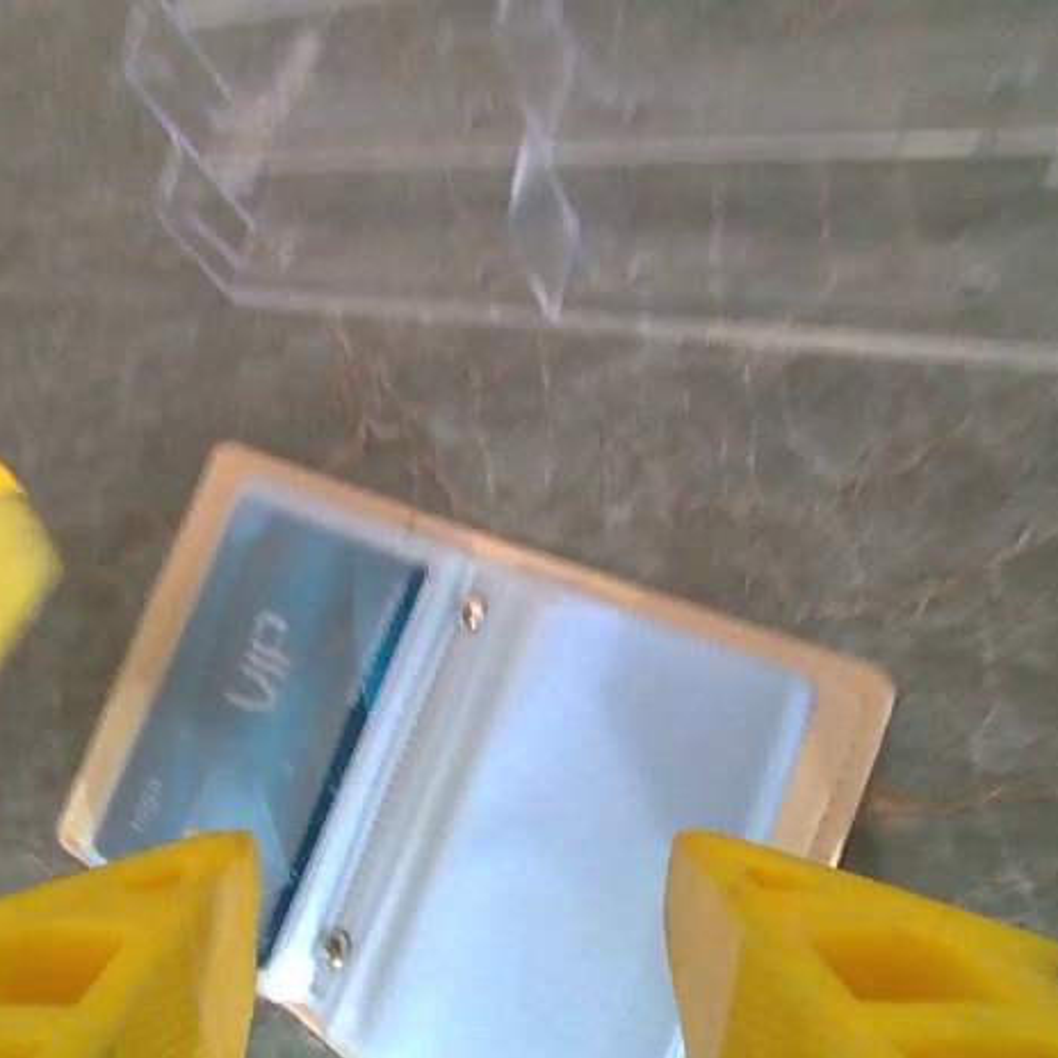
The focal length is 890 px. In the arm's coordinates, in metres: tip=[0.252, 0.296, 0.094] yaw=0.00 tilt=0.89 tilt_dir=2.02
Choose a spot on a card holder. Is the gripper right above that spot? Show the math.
Card holder: pixel (477, 787)
Where the gripper would land: (654, 860)
Error right in the image ~ -0.032 m
Error up in the image ~ 0.012 m
Image right, in the arm's axes = (cos(yaw), sin(yaw)) = (cos(0.00), sin(0.00)) = (1.000, 0.000)
Image up, in the arm's axes = (-sin(yaw), cos(yaw)) = (0.000, 1.000)
Move = error right * image right + error up * image up = -0.032 * (1.000, 0.000) + 0.012 * (0.000, 1.000) = (-0.032, 0.012) m
Target = tip + move = (0.252, 0.296) + (-0.032, 0.012) = (0.220, 0.308) m
Length of the move = sqrt((-0.032)**2 + 0.012**2) = 0.034 m
Lined up (within 0.02 m)? 0.034 >= 0.02, so no
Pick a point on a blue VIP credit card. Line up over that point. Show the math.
Blue VIP credit card: pixel (299, 616)
Where the gripper would land: (654, 860)
Error right in the image ~ -0.072 m
Error up in the image ~ 0.048 m
Image right, in the arm's axes = (cos(yaw), sin(yaw)) = (cos(0.00), sin(0.00)) = (1.000, 0.000)
Image up, in the arm's axes = (-sin(yaw), cos(yaw)) = (0.000, 1.000)
Move = error right * image right + error up * image up = -0.072 * (1.000, 0.000) + 0.048 * (0.000, 1.000) = (-0.072, 0.048) m
Target = tip + move = (0.252, 0.296) + (-0.072, 0.048) = (0.180, 0.344) m
Length of the move = sqrt((-0.072)**2 + 0.048**2) = 0.087 m
Lined up before the move (within 0.02 m)? 0.087 >= 0.02, so no
